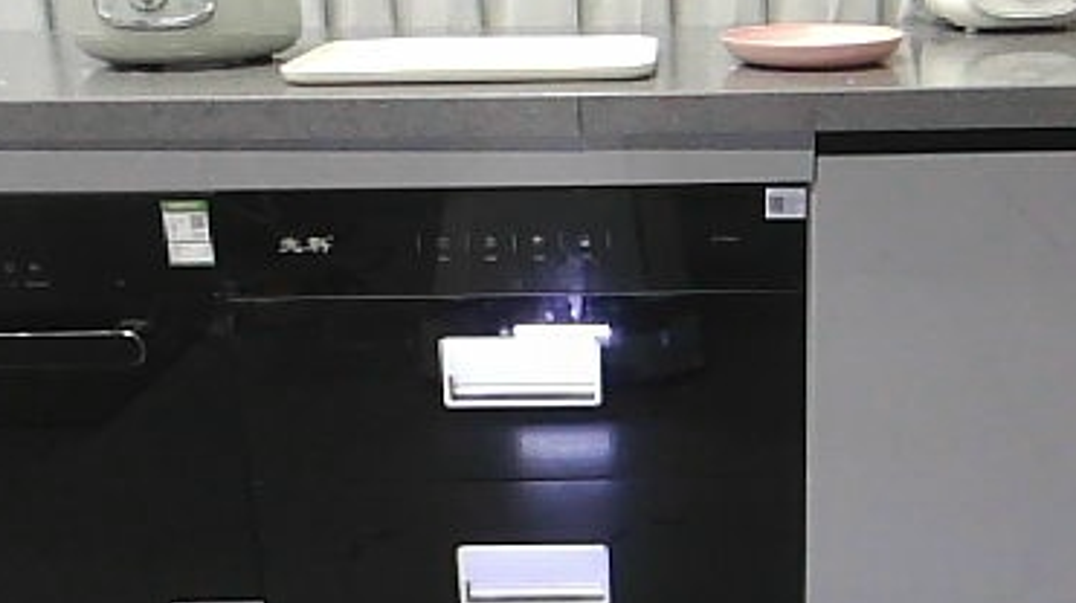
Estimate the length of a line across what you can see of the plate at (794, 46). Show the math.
Actual size: about 17.5 cm
Edge pixels: (726, 46), (897, 46)
Apparent size = 897 - 726 = 171 px
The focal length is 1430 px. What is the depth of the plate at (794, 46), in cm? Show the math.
Depth = focal length * actual size / apparent size = 1430 * 17.5 / 171 = 146.3 cm
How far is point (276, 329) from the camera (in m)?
1.450
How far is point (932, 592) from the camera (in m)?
1.560
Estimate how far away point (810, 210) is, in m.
1.402
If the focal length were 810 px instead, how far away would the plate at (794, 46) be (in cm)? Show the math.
Depth = focal length * actual size / apparent size = 810 * 17.5 / 171 = 82.9 cm
